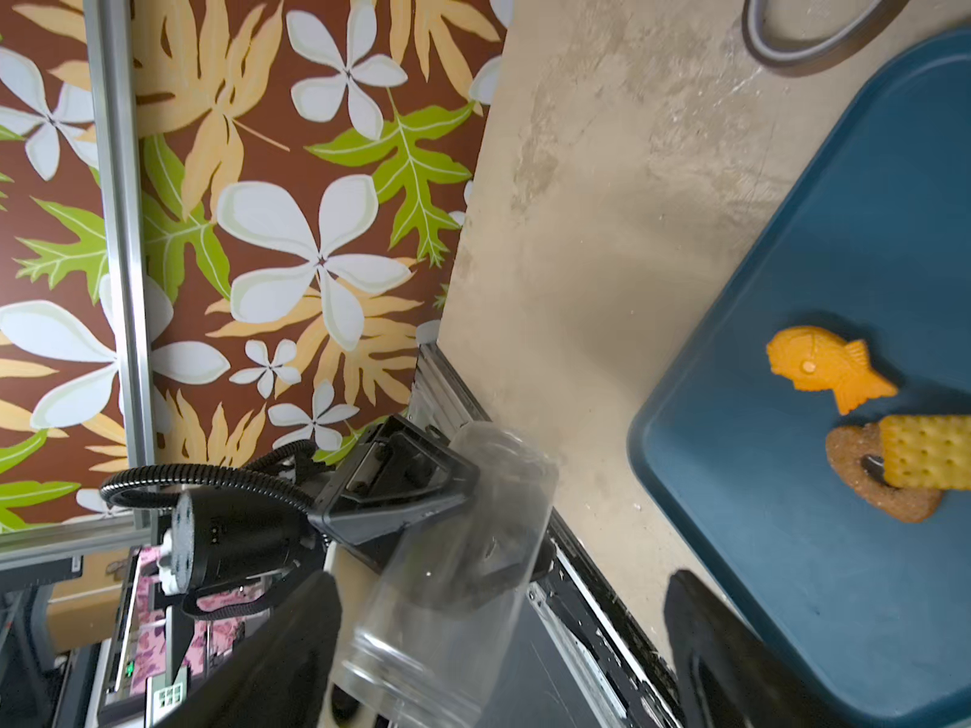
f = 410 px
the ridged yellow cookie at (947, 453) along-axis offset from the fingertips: 9cm
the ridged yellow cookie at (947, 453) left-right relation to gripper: Right
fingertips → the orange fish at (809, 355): 24cm
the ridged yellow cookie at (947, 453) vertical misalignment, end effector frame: Down by 3cm
